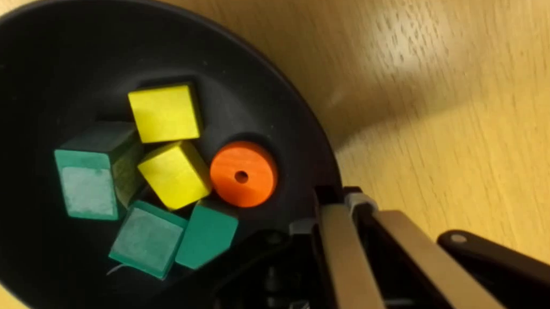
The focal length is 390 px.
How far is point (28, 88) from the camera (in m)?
0.180
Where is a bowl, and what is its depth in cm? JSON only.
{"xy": [45, 65], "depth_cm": 17.4}
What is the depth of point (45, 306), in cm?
19.4
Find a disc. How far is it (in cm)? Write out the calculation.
Pixel: (244, 191)
Edge pixels: (236, 141), (250, 207)
Size in the image = √((250 − 236)² + (207 − 141)²) = 67 px
True size ≈ 3.8 cm
Depth = focal length × true size / size in the image = 390 × 3.8 / 67 = 22.1 cm
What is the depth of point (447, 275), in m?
0.096
